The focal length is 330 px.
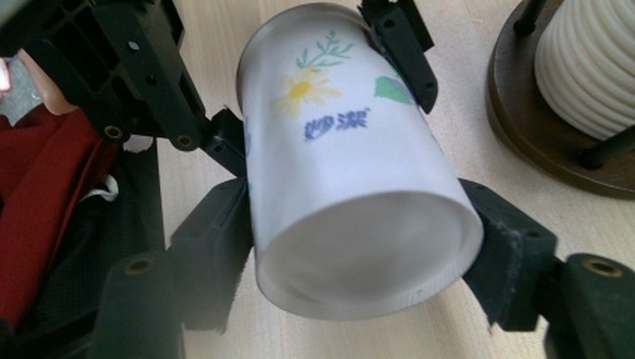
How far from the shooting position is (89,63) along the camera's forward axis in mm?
91

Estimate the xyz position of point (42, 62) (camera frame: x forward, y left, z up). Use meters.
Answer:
(0.085, 0.072, 0.031)

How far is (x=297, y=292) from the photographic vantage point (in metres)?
0.071

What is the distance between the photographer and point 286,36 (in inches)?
3.46

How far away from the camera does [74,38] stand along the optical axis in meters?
0.087

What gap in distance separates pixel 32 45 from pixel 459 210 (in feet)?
0.357

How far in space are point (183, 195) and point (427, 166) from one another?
15.5cm

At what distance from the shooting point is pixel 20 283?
0.688 ft

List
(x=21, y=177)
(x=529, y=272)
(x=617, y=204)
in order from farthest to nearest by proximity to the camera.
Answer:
(x=21, y=177), (x=617, y=204), (x=529, y=272)

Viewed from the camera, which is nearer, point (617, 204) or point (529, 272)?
point (529, 272)

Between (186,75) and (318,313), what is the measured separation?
0.272 feet

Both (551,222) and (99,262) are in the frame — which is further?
(99,262)

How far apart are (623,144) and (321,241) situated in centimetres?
10.6

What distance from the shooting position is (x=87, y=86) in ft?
0.298

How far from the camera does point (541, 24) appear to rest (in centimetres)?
14.3

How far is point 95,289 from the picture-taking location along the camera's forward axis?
227 mm

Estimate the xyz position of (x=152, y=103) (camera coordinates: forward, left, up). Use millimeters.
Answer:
(98, 50, 23)
